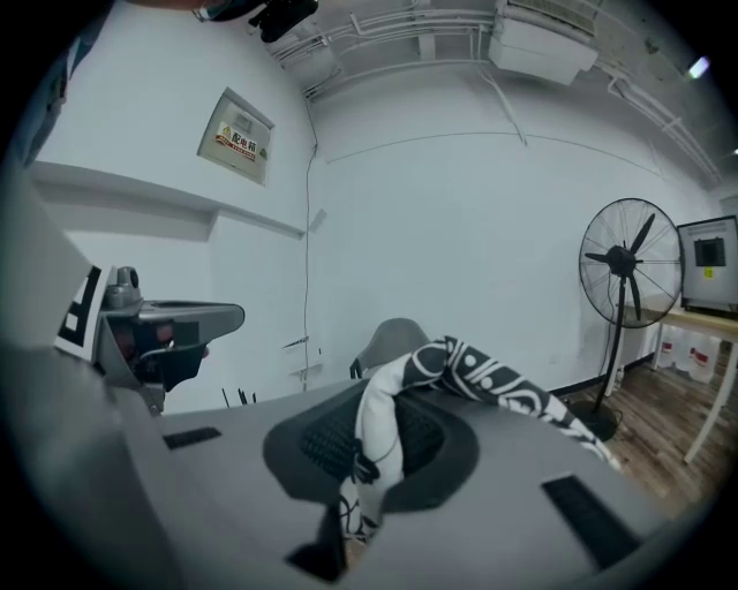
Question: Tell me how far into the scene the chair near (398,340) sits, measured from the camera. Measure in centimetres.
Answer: 104.1

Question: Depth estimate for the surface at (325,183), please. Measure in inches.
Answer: 50.5

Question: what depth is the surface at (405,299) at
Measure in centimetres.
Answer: 118.9

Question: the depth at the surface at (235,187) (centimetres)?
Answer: 67.5

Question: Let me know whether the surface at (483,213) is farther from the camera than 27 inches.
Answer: yes

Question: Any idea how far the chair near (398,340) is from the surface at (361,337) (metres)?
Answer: 0.352

